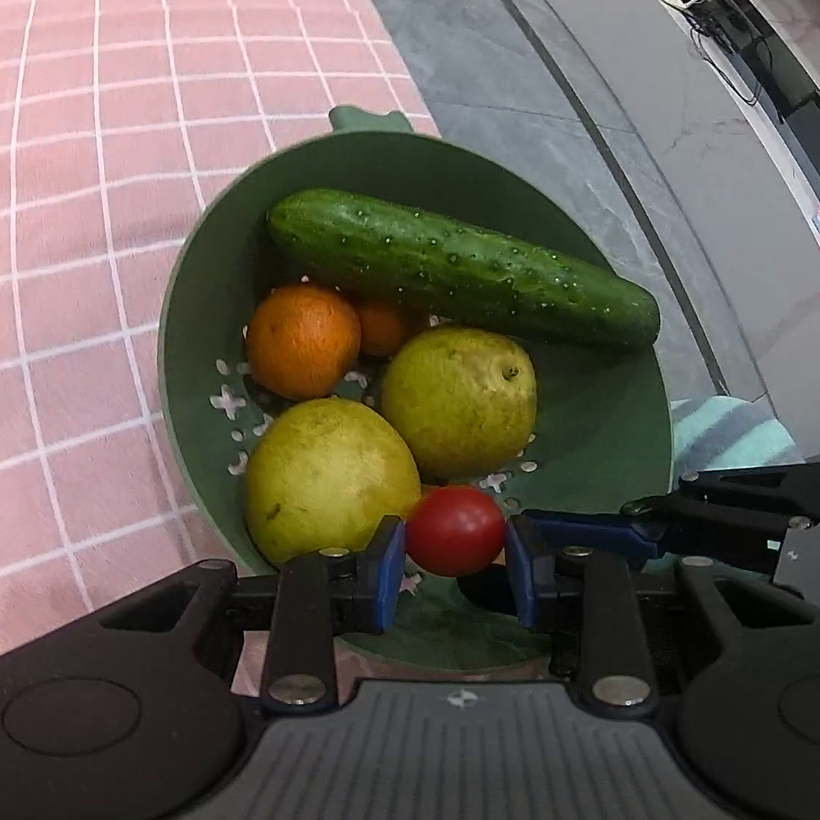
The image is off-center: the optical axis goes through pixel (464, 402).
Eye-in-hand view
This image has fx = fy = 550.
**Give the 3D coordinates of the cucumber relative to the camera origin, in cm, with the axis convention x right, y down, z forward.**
(0.1, -4.4, 18.9)

